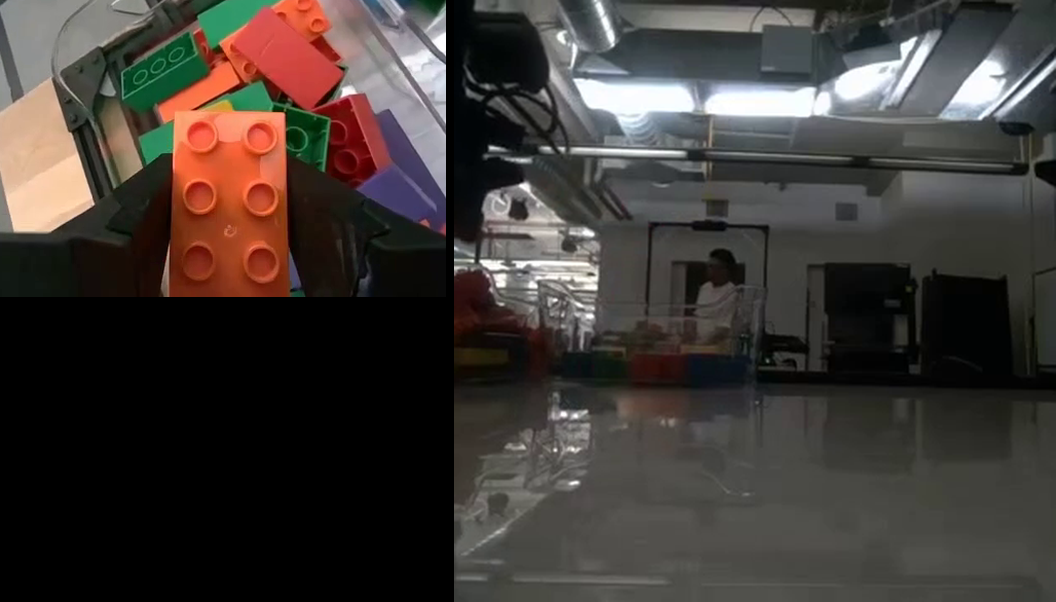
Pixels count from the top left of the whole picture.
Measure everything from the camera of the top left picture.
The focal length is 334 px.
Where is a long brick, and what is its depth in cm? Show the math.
Pixel: (229, 205)
Opposite edges: (172, 203), (287, 203)
Size in pixels = 287 - 172 = 115 px
Physical size ~ 3.1 cm
Depth = focal length * physical size / size in pixels = 334 * 3.1 / 115 = 9.0 cm
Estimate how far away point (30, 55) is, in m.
1.63
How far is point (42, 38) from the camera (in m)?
1.61
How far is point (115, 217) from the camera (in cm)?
6.6
